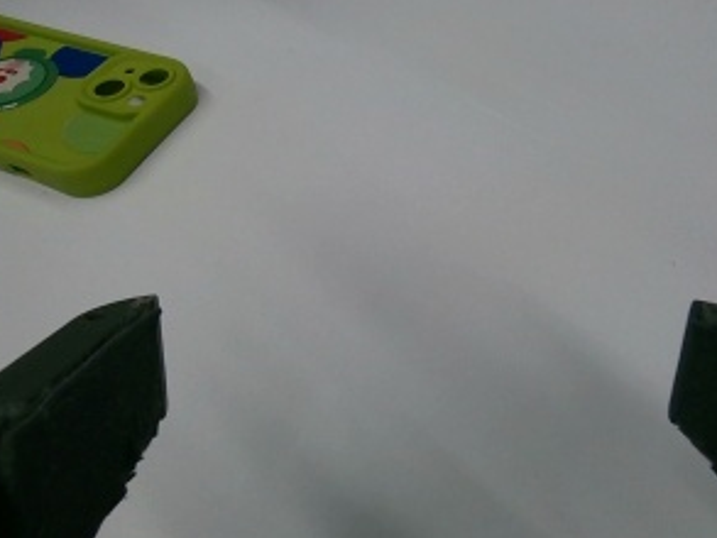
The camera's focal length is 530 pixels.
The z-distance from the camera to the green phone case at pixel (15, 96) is 219 mm.
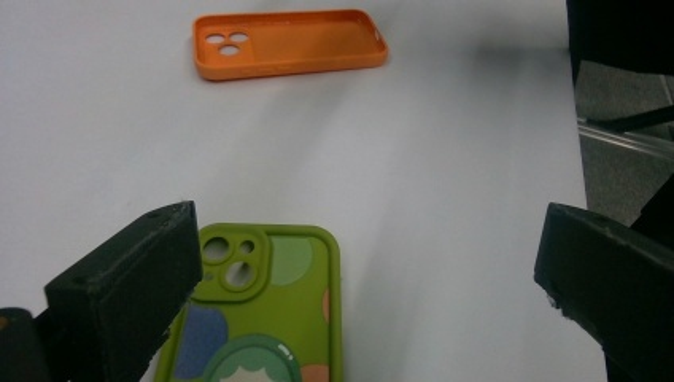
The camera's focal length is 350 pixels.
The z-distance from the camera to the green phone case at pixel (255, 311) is 154 mm.
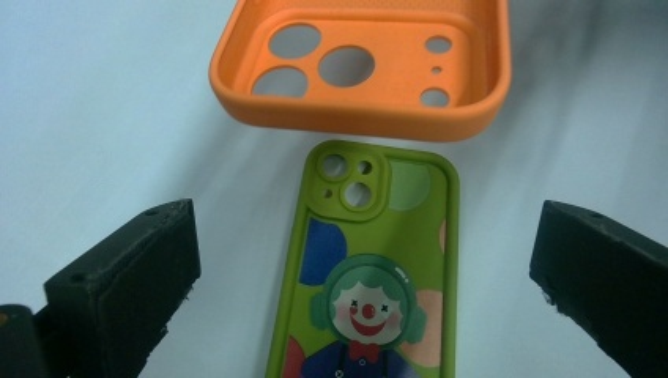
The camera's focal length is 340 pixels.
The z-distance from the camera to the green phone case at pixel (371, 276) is 151 mm.
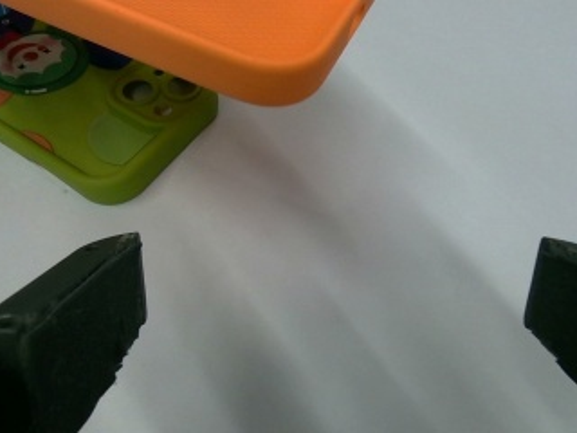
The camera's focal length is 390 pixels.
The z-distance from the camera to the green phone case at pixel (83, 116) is 159 mm.
